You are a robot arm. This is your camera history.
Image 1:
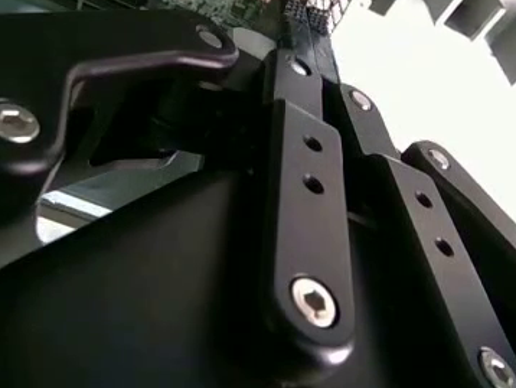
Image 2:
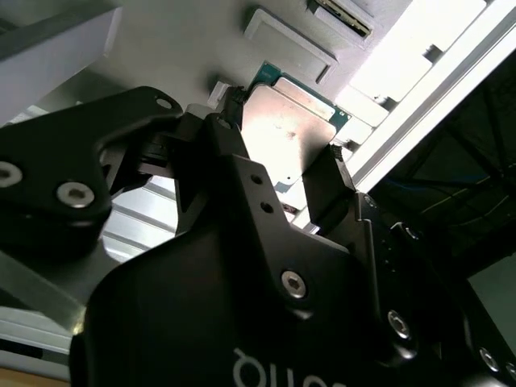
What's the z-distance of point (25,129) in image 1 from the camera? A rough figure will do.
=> 7 cm
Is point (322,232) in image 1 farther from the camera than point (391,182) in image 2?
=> nope
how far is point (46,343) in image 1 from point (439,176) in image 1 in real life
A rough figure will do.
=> 9 cm
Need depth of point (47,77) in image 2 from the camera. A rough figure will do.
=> 14 cm
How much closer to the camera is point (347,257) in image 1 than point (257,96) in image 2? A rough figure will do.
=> 6 cm
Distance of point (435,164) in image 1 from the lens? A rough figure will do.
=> 13 cm
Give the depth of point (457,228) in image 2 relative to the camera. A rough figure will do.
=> 141 cm
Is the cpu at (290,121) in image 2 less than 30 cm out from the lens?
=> yep
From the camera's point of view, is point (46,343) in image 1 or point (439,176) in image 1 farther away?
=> point (439,176) in image 1
